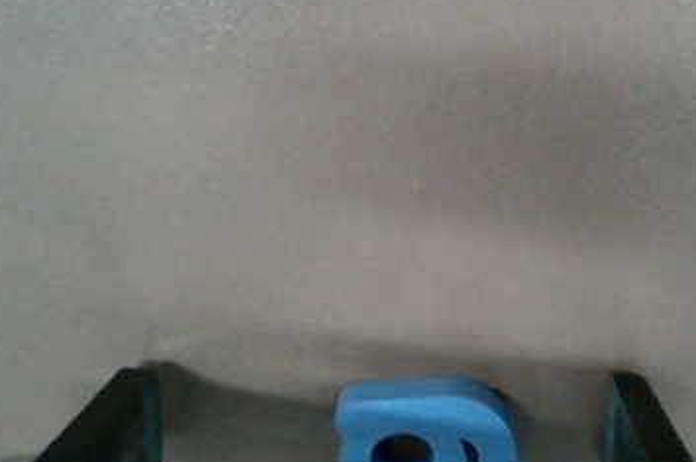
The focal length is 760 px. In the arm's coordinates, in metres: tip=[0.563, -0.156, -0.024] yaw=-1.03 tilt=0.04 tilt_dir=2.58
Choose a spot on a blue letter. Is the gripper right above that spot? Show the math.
Blue letter: pixel (426, 445)
Spot straight below the gripper: (384, 410)
Gap right in the image ≈ 0.010 m
Gap up in the image ≈ 0.002 m
Image right, in the arm's axes = (cos(yaw), sin(yaw)) = (cos(-1.03), sin(-1.03)) = (0.515, -0.857)
Image up, in the arm's axes = (-sin(yaw), cos(yaw)) = (0.857, 0.515)
Move = gap right × image right + gap up × image up = 0.010 × (0.515, -0.857) + 0.002 × (0.857, 0.515) = (0.007, -0.008) m
New position = tip + move = (0.563, -0.156) + (0.007, -0.008) = (0.570, -0.164) m
Length of the move = √(0.007² + (-0.008)²) = 0.011 m
Lined up (within 0.02 m)? 0.011 < 0.02, so yes
